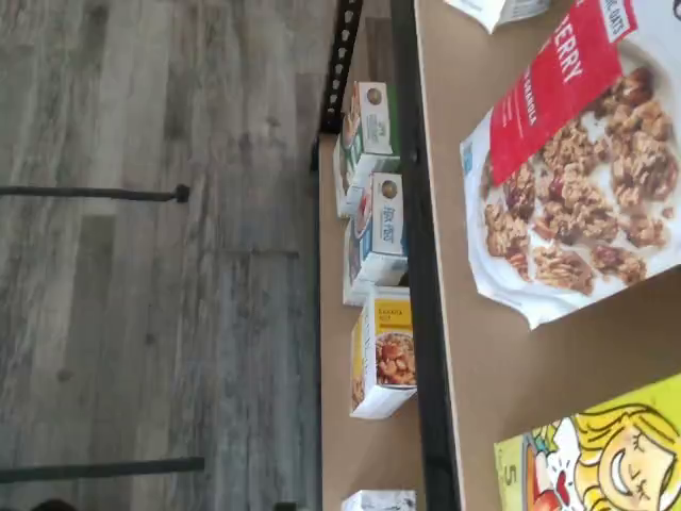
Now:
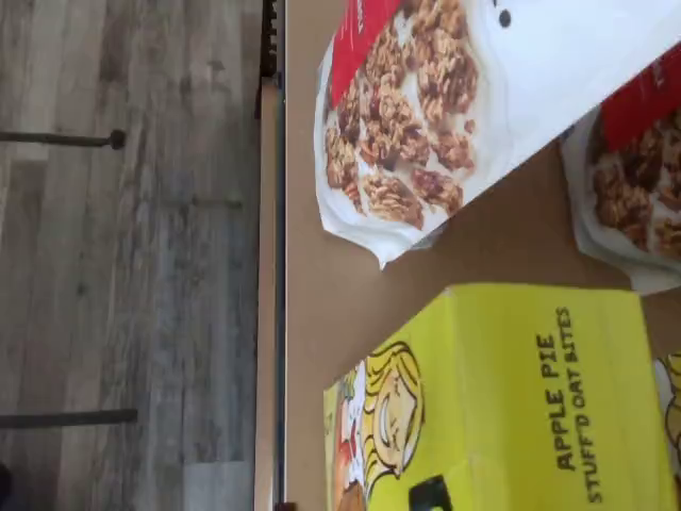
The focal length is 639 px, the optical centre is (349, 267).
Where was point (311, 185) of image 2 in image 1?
[462, 253]
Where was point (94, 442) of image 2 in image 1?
[163, 490]
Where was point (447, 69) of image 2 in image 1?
[645, 164]
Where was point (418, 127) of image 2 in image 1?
[609, 210]
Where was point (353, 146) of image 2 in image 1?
[525, 222]
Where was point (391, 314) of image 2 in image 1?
[544, 371]
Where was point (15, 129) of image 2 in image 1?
[85, 185]
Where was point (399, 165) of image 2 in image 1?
[581, 241]
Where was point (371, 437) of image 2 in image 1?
[597, 487]
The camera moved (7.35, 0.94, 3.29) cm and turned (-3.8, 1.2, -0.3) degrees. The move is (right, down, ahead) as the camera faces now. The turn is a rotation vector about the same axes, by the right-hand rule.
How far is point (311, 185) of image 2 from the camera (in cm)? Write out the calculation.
In image 1: (462, 253)
Lens distortion: small
Without the rotation = (462, 253) rotated by (3.8, -1.2, 0.3) degrees = (449, 211)
Disparity in x = 449 - 311 = 138 px
Pixels from centre = 449 - 349 = 100 px
Depth = (focal length * move right - pixels from centre * move ahead) / disparity = (639 * 7.35 - 100 * 3.29) / 138 = (4696.65 - 329) / 138 = 4367.65 / 138 = 31.6 cm
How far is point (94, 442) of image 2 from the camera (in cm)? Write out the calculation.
In image 1: (163, 490)
Lens distortion: small
Without the rotation = (163, 490) rotated by (3.8, -1.2, 0.3) degrees = (151, 444)
Disparity in x = 151 - 94 = 57 px
Pixels from centre = 151 - 349 = -198 px
Depth = (focal length * move right - pixels from centre * move ahead) / disparity = (639 * 7.35 - (-198) * 3.29) / 57 = (4696.65 - (-651.42)) / 57 = 5348.07 / 57 = 93.8 cm
